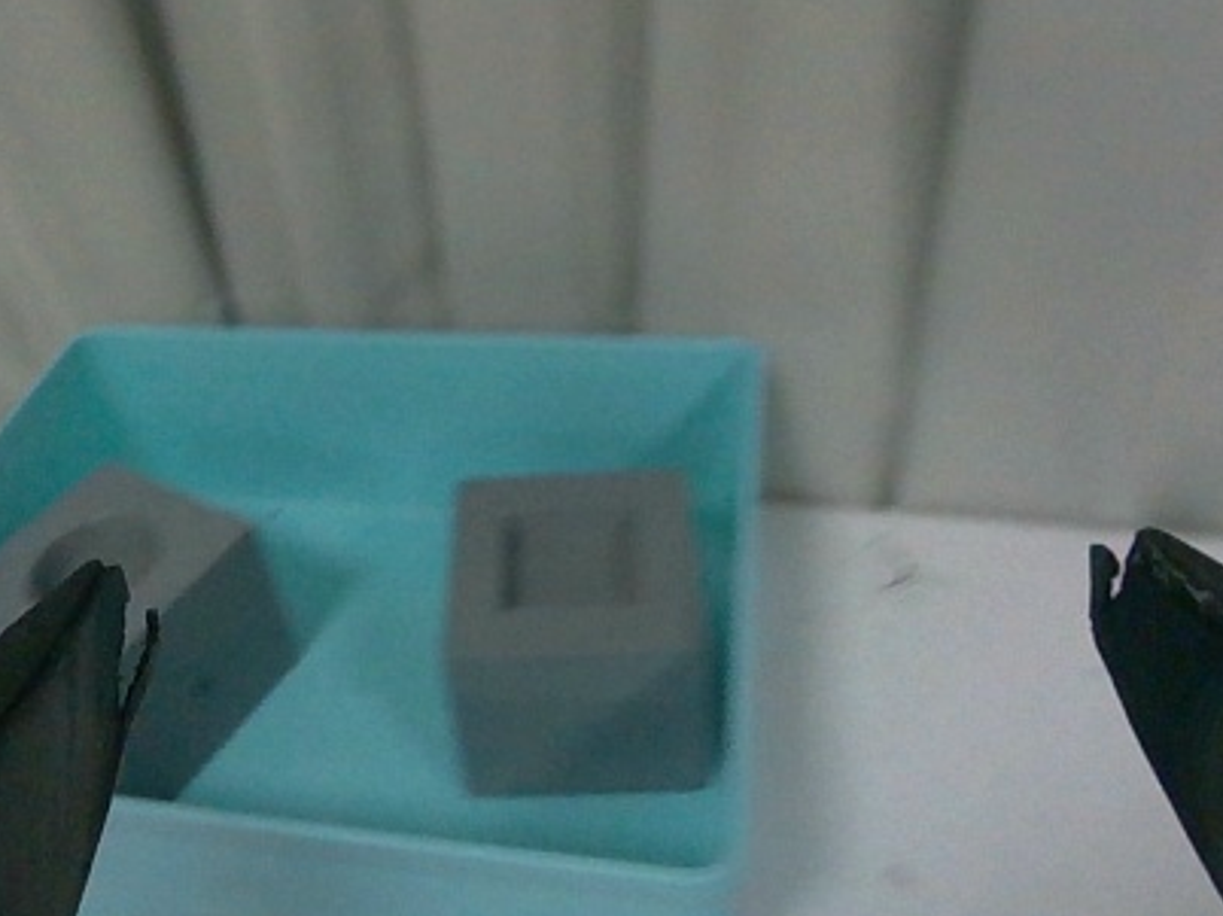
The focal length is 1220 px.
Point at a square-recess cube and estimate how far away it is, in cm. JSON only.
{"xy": [579, 634], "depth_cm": 40.2}
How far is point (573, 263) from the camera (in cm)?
50.5
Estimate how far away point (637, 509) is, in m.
0.449
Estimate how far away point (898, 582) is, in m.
0.512
